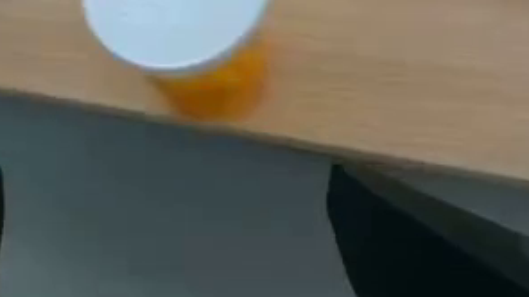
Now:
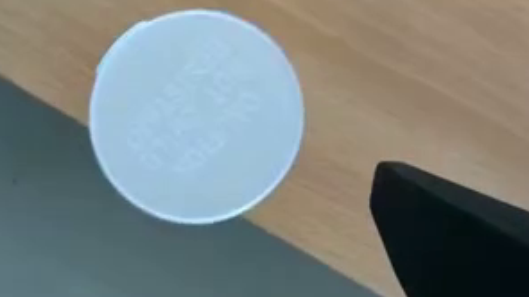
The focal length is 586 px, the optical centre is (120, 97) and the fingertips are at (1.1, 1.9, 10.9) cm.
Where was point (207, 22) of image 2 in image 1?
out of view
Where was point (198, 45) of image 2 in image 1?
out of view
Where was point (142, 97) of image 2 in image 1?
out of view
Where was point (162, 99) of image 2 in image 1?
out of view
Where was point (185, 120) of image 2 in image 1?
out of view
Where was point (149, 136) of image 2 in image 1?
[138, 6]
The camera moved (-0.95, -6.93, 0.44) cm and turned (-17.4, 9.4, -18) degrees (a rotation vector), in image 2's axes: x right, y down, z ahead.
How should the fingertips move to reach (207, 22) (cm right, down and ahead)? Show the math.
In image 1: out of view, so can't triangulate
Depth by eye ≈ 11.9 cm
Right of the camera = (x - centre x) × depth / focal length = (207 - 120) × 11.9 / 586 = 1.8 cm
Down from the camera = (y - centre y) × depth / focal length = (22 - 97) × 11.9 / 586 = -1.5 cm
Offset = (right, down, depth) - fingertips = (1.8, -1.5, 11.9) - (1.1, 1.9, 10.9) = (0.7, -3.4, 1.0) cm
Between the fingers? no
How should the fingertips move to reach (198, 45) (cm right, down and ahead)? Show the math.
In image 1: out of view, so can't triangulate
Depth by eye ≈ 11.9 cm
Right of the camera = (x - centre x) × depth / focal length = (198 - 120) × 11.9 / 586 = 1.6 cm
Down from the camera = (y - centre y) × depth / focal length = (45 - 97) × 11.9 / 586 = -1.1 cm
Offset = (right, down, depth) - fingertips = (1.6, -1.1, 11.9) - (1.1, 1.9, 10.9) = (0.5, -3.0, 1.0) cm
Between the fingers? no
